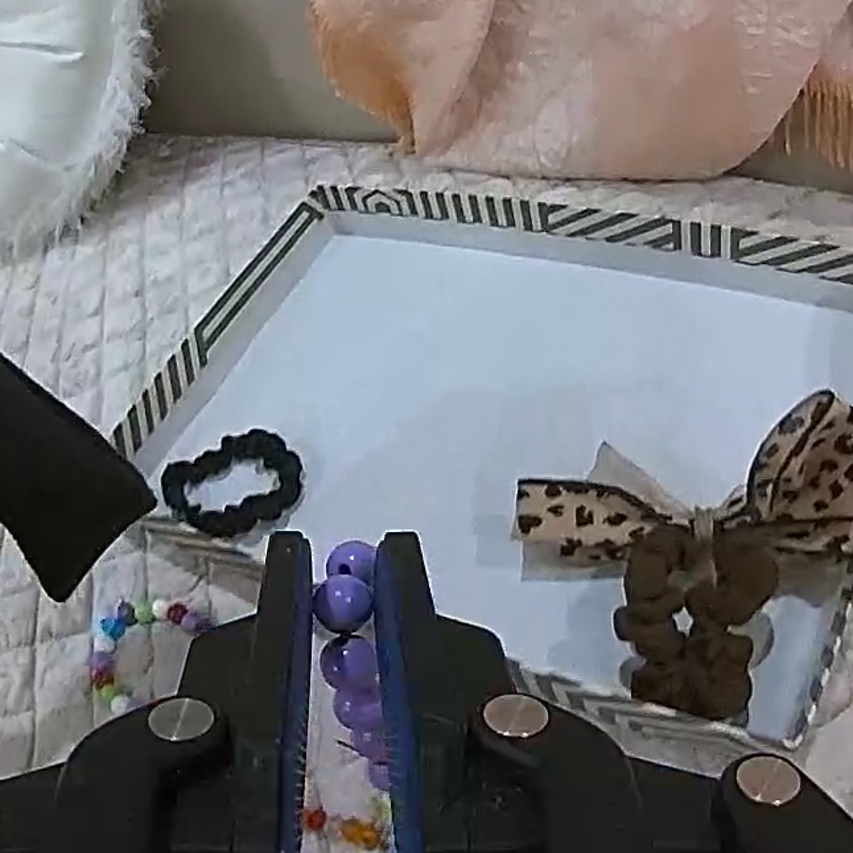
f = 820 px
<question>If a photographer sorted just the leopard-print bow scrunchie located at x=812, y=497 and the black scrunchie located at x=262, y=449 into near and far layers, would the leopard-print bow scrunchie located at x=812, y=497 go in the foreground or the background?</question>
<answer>The foreground.</answer>
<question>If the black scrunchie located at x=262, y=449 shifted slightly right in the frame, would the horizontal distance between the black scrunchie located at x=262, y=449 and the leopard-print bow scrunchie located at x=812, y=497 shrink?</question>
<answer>Yes.</answer>
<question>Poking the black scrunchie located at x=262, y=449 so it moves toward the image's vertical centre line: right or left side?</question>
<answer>Left.</answer>
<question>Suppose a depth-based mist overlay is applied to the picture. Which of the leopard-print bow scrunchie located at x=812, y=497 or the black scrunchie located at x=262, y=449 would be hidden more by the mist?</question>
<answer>The black scrunchie.</answer>
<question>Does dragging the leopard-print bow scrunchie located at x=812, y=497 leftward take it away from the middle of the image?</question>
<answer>No.</answer>
